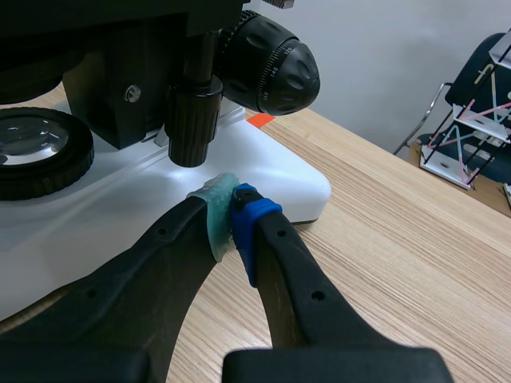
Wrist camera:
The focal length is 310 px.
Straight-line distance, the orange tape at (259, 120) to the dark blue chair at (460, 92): 33.0 inches.
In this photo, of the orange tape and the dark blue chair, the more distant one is the dark blue chair.
